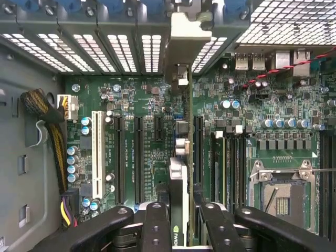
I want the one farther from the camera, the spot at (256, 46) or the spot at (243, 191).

The spot at (243, 191).

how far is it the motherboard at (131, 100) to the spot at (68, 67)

6.7cm.

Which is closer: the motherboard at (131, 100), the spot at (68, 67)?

The spot at (68, 67).

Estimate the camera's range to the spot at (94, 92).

21.6cm.

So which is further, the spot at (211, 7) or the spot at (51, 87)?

The spot at (51, 87).

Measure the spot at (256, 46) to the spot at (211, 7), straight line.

10.2cm.

